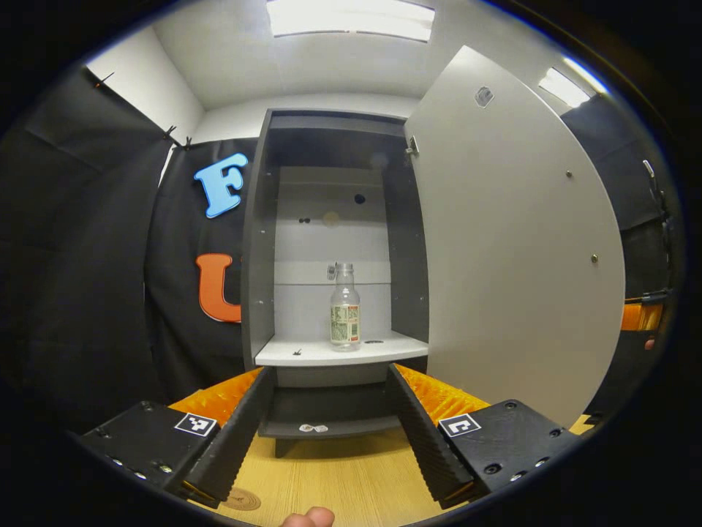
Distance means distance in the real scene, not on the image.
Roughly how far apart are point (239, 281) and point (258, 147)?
58.2 centimetres

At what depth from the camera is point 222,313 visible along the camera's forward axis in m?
0.78

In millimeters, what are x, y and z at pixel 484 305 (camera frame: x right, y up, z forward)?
(195, -68, 297)

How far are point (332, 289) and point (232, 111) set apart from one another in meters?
1.85

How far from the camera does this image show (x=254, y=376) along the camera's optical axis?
0.411 feet

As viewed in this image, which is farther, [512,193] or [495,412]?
[512,193]

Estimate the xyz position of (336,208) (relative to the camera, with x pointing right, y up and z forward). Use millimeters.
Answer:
(-44, 201, 730)

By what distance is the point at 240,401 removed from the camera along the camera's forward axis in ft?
0.29

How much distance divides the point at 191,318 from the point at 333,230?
26.70 inches

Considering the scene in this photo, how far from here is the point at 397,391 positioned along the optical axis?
121mm

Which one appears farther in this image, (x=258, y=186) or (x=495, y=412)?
(x=258, y=186)

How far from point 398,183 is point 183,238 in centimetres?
86.9

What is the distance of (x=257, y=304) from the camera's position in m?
0.44

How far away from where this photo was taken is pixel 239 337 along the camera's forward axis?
77.0 centimetres

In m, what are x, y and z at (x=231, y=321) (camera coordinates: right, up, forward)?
(-0.449, -0.250, 0.777)

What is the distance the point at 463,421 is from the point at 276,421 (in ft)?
1.69

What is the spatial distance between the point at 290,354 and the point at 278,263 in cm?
34.1

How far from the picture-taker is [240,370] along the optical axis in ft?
2.44

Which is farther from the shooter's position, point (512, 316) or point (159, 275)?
point (159, 275)

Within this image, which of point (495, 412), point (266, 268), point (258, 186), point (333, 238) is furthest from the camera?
point (333, 238)

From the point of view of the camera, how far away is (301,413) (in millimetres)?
448

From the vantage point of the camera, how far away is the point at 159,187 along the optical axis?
77.5cm

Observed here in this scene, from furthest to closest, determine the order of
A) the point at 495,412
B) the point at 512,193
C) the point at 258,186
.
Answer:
1. the point at 258,186
2. the point at 512,193
3. the point at 495,412
